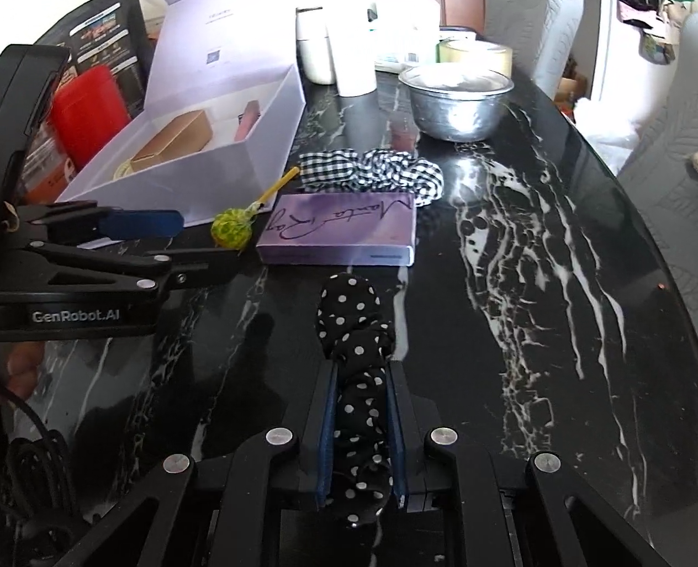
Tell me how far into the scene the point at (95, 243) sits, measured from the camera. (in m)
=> Maybe 0.261 m.
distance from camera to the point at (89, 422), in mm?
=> It's about 146 mm away.
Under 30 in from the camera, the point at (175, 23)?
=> yes
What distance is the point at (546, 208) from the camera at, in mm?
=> That's 199 mm.
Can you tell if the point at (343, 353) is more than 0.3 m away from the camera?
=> no
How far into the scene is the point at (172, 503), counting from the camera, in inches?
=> The camera is 2.0 in from the point at (172, 503).
